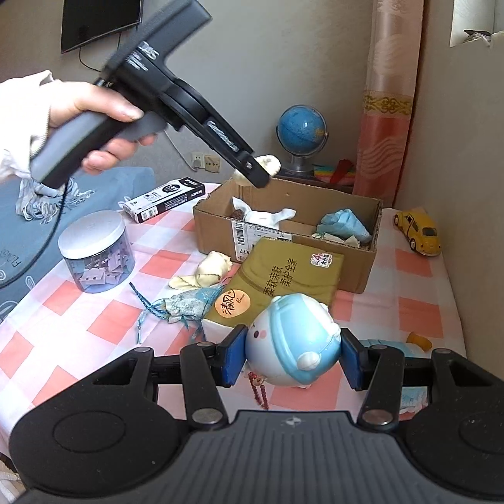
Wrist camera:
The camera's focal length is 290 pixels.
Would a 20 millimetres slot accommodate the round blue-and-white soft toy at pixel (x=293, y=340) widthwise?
no

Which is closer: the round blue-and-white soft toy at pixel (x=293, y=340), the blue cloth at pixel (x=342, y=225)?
the round blue-and-white soft toy

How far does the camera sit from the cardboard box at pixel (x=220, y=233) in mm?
348 millimetres

